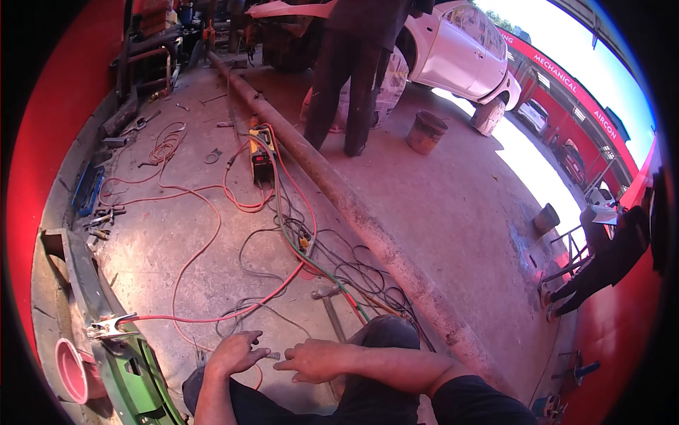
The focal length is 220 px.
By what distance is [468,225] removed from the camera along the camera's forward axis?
1.378 m

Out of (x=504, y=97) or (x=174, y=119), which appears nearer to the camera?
(x=174, y=119)

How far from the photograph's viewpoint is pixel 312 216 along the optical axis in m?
1.076

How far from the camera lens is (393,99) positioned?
157.7 cm

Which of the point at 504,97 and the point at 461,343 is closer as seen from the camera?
the point at 461,343

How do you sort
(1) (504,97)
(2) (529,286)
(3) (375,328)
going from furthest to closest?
(1) (504,97) → (2) (529,286) → (3) (375,328)

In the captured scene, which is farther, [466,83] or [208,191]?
[466,83]

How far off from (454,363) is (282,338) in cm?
61.8

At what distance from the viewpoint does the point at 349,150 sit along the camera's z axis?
1397 millimetres

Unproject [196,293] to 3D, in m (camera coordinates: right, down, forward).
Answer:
(-0.573, 0.293, 0.712)

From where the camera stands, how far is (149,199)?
0.844m

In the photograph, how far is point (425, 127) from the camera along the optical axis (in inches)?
61.16

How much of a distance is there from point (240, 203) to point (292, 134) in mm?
443

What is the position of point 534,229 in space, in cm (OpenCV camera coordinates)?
(225.4, 9.0, 168.0)

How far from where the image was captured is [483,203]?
5.262 ft

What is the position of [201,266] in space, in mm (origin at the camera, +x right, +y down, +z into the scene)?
(-572, 189, 774)

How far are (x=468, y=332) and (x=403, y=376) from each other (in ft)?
1.714

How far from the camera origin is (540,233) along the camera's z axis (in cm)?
162.3

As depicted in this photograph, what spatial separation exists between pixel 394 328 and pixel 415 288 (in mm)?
365

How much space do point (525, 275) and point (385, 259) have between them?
4.809ft

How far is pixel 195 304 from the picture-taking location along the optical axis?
2.238 feet

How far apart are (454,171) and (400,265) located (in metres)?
1.462

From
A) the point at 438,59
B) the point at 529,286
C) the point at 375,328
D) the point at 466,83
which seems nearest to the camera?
the point at 375,328
